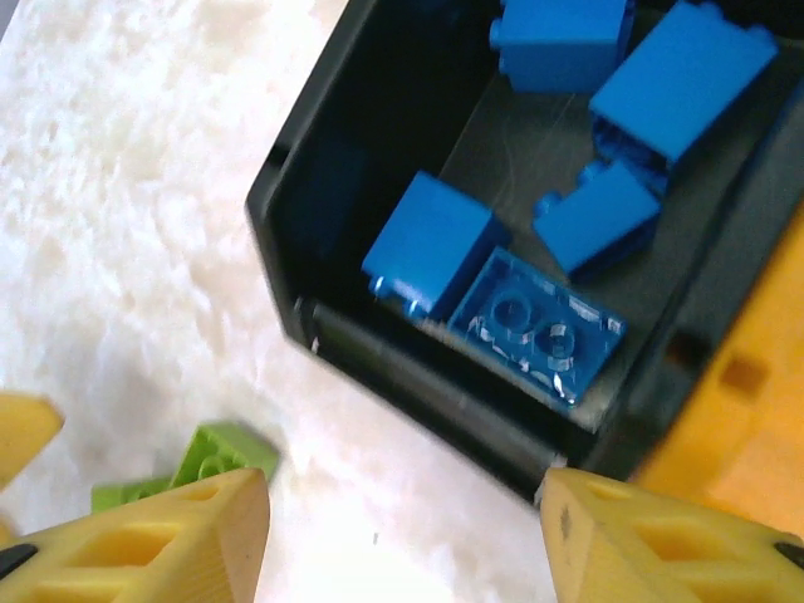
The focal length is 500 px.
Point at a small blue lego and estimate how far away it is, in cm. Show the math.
Pixel: (557, 44)
Edges: (491, 46), (626, 46)
Span in pixels = 626 − 491 = 135 px
True span ≈ 4.4 cm
Distance = focal length × true span ÷ span in pixels = 500 × 4.4 ÷ 135 = 16.3 cm
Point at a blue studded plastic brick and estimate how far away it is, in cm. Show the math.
Pixel: (554, 338)
Edges: (473, 286), (601, 367)
Span in pixels = √((601 − 473)² + (367 − 286)²) = 151 px
True span ≈ 4.7 cm
Distance = focal length × true span ÷ span in pixels = 500 × 4.7 ÷ 151 = 15.6 cm
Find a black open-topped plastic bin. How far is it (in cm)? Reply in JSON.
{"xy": [406, 94], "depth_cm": 16.4}
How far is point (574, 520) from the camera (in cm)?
7.7
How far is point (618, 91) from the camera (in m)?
0.146
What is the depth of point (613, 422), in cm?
10.0
